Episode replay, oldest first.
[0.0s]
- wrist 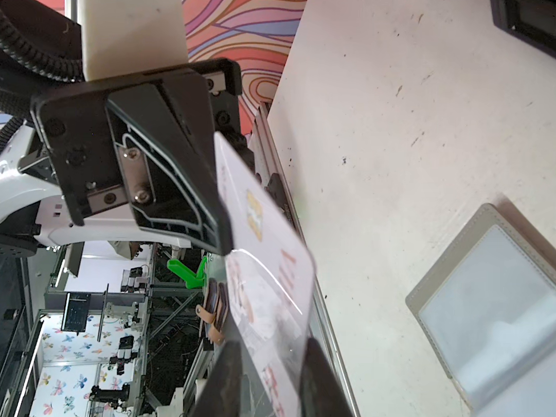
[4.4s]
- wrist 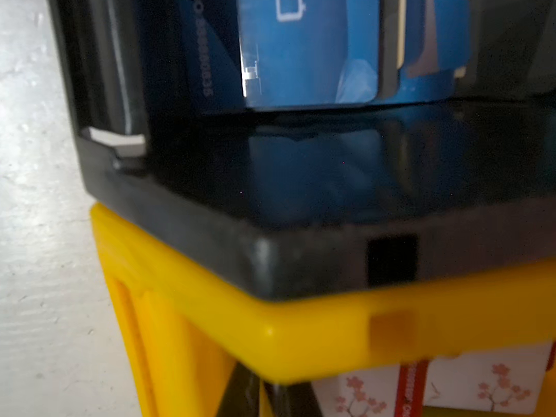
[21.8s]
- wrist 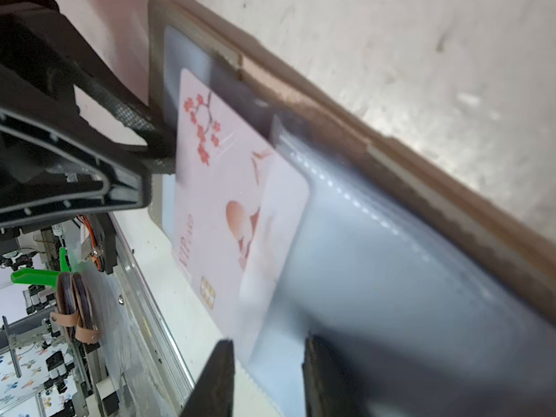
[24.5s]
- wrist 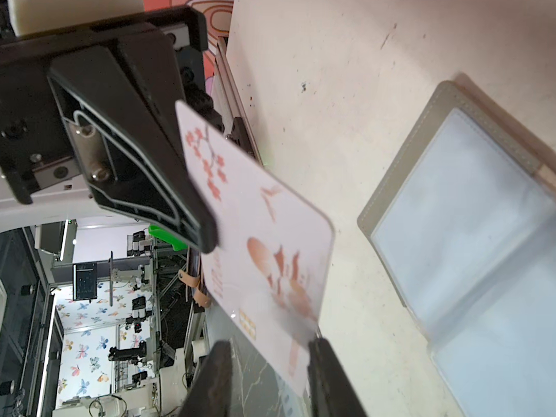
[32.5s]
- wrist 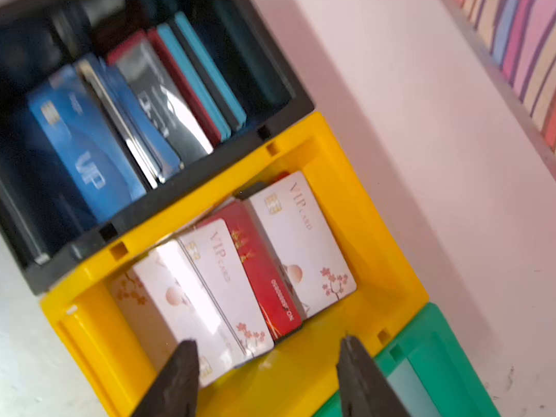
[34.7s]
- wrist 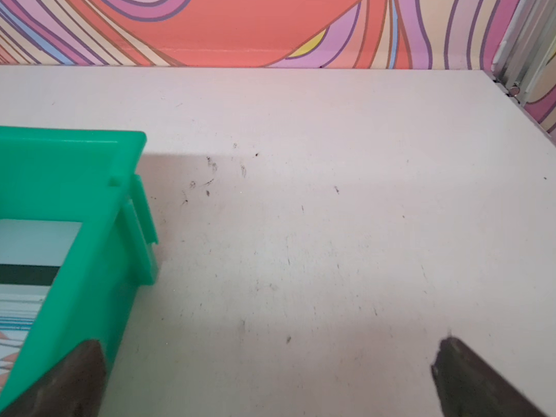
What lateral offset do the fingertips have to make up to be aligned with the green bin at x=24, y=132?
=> 4.8 inches left or so.
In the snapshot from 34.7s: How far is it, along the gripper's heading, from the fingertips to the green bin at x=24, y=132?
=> Looks like 4.0 inches.
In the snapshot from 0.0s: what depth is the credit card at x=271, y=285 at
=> Roughly 3.6 inches.
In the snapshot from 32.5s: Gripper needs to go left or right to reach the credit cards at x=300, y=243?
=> Right, I think.
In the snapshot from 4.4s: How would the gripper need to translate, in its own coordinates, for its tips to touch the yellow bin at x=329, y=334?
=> 0.3 inches right, 1.9 inches up and 1.2 inches back to reach the yellow bin at x=329, y=334.
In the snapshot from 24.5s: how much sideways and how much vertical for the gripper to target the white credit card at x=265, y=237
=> Shift 0.0 inches left and 1.3 inches up.
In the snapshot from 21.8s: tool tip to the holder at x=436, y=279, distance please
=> 2.2 inches in a straight line.
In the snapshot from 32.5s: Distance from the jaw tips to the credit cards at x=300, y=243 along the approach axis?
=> The credit cards at x=300, y=243 is 5.0 inches ahead.
